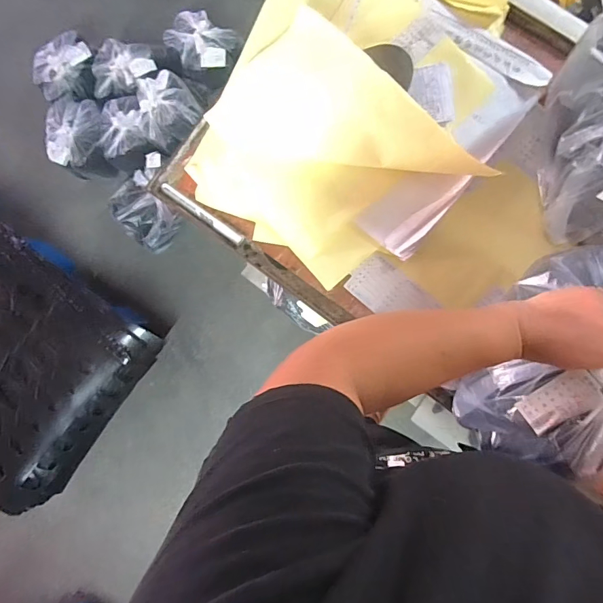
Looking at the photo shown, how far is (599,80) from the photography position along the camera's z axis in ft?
1.386

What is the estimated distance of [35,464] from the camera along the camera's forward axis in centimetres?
117.7

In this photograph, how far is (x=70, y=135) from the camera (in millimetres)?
1197

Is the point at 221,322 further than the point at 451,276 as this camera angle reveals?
Yes

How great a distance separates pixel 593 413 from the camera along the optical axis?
0.378 meters

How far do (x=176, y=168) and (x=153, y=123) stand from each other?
2.125ft

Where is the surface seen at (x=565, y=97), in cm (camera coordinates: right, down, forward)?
(30.7, -23.7, 48.3)

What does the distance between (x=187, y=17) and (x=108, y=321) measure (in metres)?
0.864

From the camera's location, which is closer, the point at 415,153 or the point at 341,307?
the point at 415,153

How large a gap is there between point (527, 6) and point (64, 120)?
45.99 inches

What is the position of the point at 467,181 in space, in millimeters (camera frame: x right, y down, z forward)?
(223, -161, 560)

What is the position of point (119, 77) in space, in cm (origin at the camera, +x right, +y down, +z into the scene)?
(-51.7, -63.7, 119.0)

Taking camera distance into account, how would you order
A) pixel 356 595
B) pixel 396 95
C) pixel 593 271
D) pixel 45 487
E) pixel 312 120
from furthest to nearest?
pixel 45 487, pixel 312 120, pixel 396 95, pixel 593 271, pixel 356 595

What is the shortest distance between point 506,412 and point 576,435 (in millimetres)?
59

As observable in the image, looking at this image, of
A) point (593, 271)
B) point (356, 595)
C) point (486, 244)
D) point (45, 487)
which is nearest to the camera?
point (356, 595)

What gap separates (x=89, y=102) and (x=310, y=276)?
39.80 inches

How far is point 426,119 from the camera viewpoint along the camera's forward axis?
48.1 cm

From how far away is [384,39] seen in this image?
22.98 inches

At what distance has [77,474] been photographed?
1.279 meters

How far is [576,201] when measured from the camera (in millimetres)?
474

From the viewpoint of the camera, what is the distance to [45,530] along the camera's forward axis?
1288 mm

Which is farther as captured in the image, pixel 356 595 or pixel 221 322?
pixel 221 322

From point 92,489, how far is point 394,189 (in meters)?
1.304
